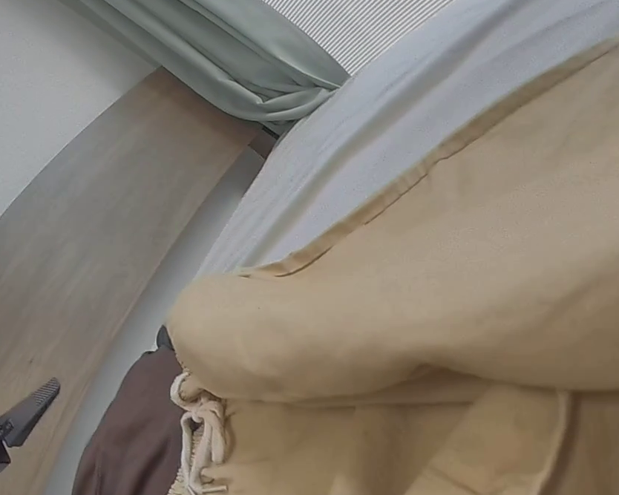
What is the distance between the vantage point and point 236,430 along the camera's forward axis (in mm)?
258

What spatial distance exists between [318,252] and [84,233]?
0.787m

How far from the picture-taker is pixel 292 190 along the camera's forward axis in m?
0.650

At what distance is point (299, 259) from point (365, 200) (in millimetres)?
86

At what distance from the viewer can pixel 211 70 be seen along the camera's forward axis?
113.7 cm

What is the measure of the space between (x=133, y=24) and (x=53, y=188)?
0.571 metres

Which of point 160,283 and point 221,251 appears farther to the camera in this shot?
point 160,283

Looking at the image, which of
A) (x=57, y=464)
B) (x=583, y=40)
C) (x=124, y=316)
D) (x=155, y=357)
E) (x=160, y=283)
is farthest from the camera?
(x=160, y=283)

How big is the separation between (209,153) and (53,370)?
728mm

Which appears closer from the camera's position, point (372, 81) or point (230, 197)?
point (372, 81)

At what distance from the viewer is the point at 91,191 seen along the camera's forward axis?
955mm

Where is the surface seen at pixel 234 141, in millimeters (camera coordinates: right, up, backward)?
(-241, 336, -1241)

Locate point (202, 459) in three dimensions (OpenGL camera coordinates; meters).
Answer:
(-0.085, -0.150, -0.256)

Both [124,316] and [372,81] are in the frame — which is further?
[124,316]

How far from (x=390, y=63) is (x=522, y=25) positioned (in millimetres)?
475

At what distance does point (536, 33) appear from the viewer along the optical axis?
294 mm

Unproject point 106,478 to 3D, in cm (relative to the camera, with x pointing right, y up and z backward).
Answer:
(-22.8, -22.9, -34.8)

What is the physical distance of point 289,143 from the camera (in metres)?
1.103

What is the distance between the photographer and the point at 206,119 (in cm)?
122.9

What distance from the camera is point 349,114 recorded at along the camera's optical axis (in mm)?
688

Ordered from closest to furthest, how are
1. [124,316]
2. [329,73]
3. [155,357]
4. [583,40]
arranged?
[583,40] < [155,357] < [124,316] < [329,73]

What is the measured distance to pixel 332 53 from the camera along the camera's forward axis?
3.960ft

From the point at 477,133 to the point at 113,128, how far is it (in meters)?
1.074
